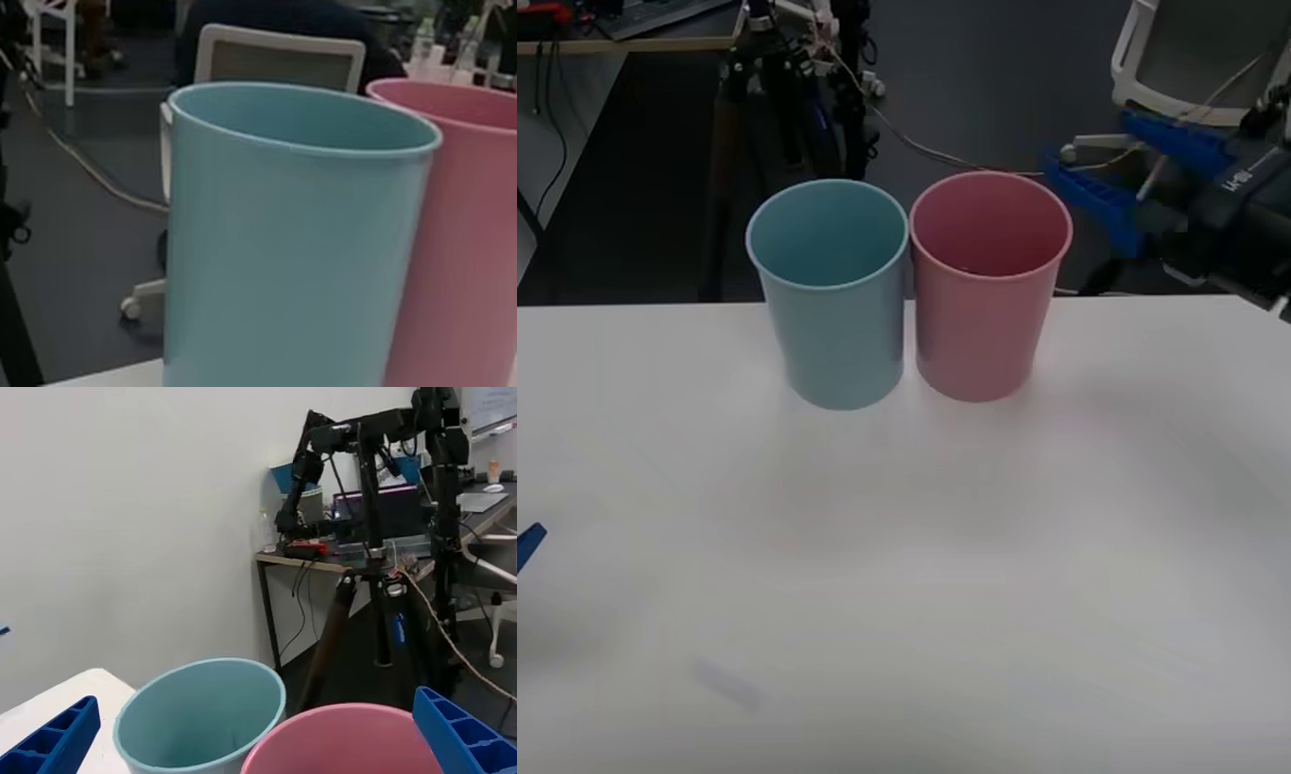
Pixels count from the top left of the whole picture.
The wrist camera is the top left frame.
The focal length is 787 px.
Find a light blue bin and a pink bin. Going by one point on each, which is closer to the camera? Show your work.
Light blue bin: pixel (284, 276), depth ~ 40.2 cm
Pink bin: pixel (472, 244), depth ~ 51.4 cm
Compare the depths: 40.2 < 51.4
Closer to the camera: light blue bin
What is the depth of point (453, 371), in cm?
56.2
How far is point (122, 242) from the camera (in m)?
2.818
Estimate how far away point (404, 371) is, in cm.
56.6
